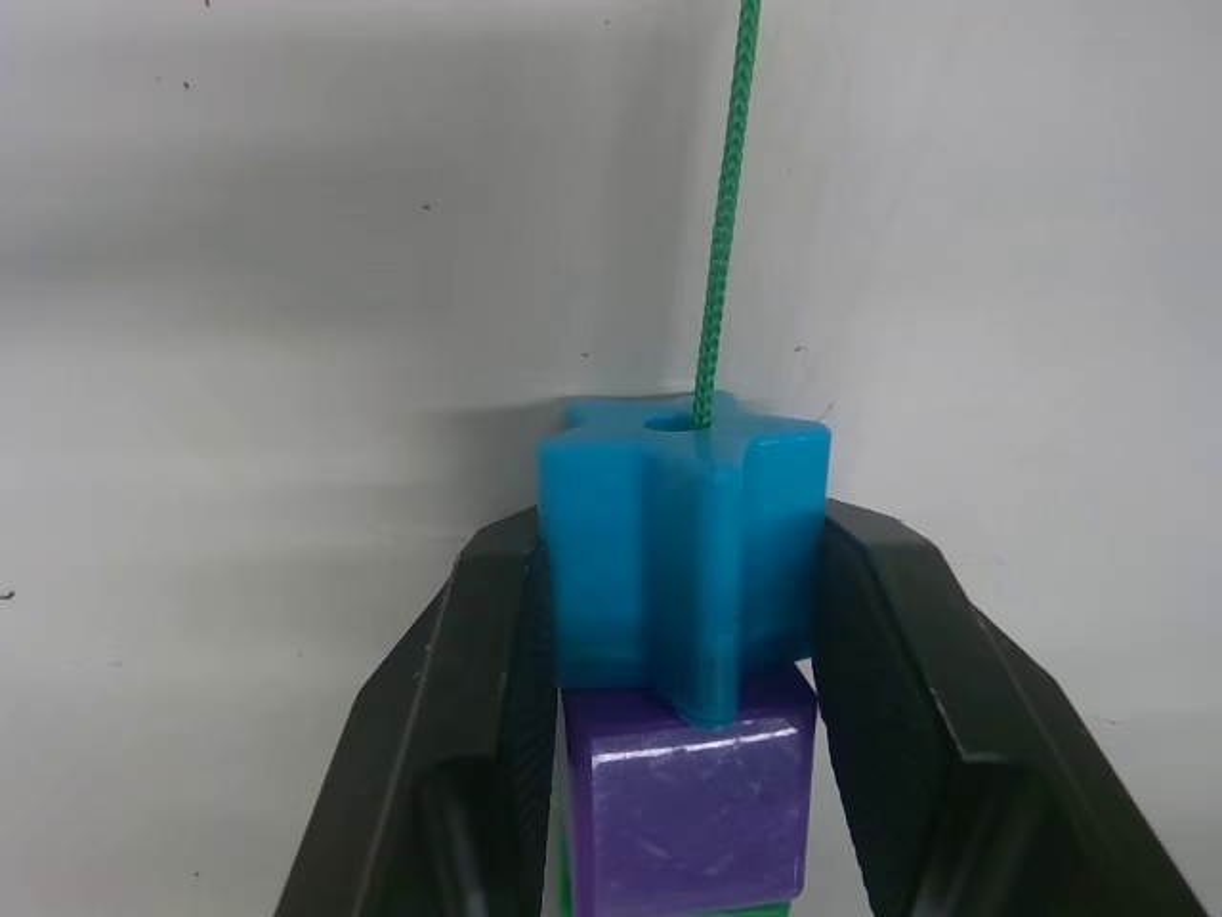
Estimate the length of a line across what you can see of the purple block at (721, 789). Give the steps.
Physical span ~ 2.7 cm
Edge pixels: (569, 791), (810, 788)
Span in pixels = sqrt((810 - 569)**2 + (791 - 788)**2) = 241 px
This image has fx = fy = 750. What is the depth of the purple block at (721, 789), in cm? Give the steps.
Depth = focal length * physical span / span in pixels = 750 * 2.7 / 241 = 8.4 cm
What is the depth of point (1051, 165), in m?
0.101
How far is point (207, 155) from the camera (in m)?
0.093
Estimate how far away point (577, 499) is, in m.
0.082
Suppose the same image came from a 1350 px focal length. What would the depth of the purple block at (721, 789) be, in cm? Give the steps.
Depth = focal length * physical span / span in pixels = 1350 * 2.7 / 241 = 15.1 cm
